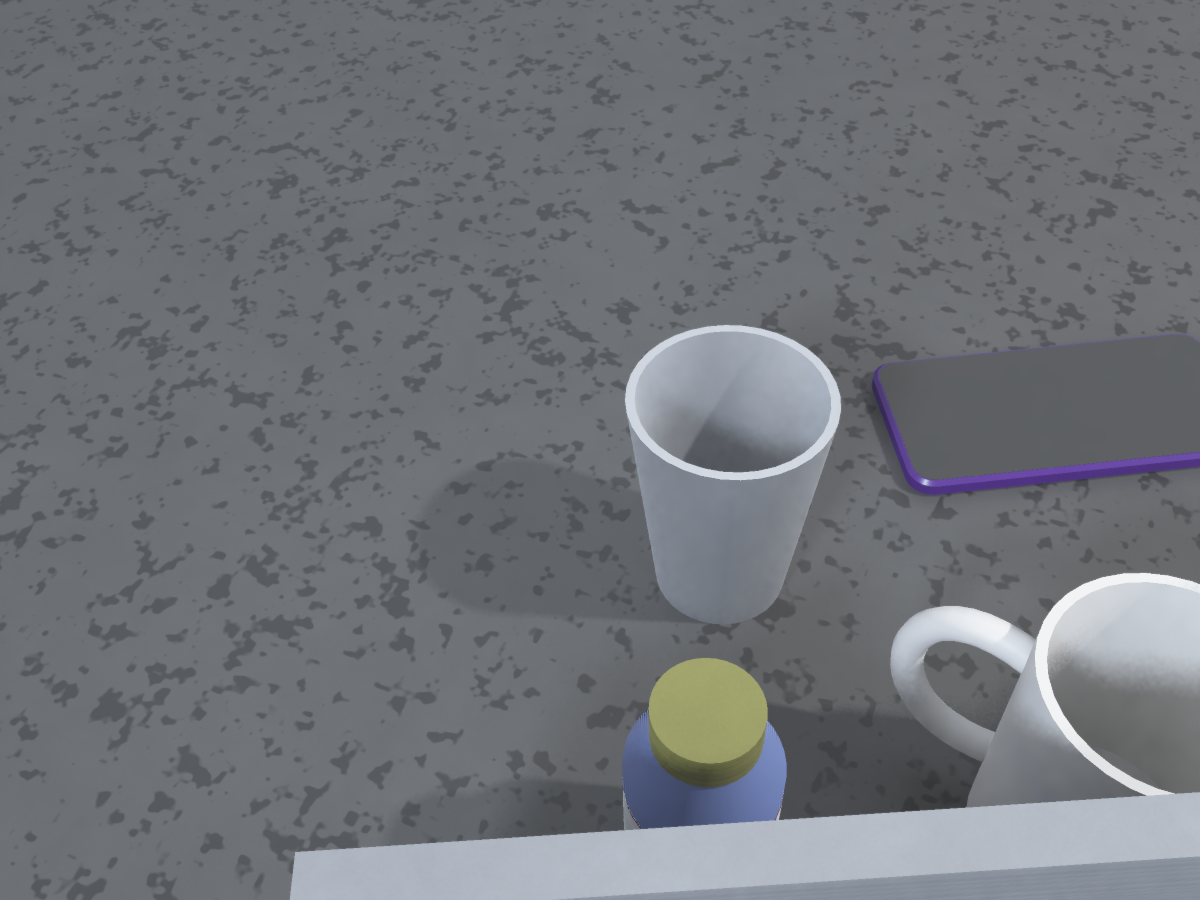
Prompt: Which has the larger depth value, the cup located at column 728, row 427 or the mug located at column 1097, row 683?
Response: The cup.

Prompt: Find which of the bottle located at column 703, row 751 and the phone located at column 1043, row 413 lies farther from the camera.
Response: The phone.

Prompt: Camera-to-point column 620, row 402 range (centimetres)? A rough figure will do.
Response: 51 centimetres.

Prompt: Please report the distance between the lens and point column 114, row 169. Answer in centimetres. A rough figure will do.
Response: 63 centimetres.

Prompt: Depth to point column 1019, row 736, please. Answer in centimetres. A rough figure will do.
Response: 33 centimetres.

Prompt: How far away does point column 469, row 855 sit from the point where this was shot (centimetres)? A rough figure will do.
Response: 26 centimetres.

